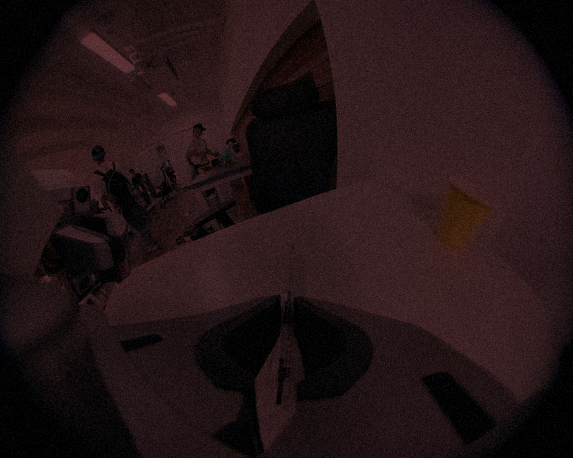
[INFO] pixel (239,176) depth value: 33.7in
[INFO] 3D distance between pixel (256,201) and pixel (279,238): 25.9in
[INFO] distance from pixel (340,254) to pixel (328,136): 19.2in
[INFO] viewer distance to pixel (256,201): 31.0in
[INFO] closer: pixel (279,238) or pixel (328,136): pixel (279,238)
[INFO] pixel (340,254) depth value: 5.7in
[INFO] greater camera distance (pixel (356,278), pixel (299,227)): pixel (299,227)
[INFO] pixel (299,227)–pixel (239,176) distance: 32.8in
